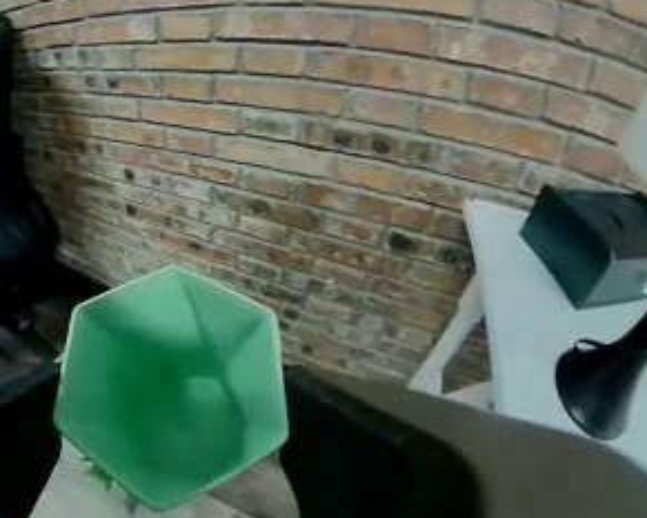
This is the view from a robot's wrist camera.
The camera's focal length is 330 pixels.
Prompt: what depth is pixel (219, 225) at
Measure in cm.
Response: Close to 76.3 cm.

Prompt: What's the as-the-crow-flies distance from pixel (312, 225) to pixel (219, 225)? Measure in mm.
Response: Looks like 223 mm.

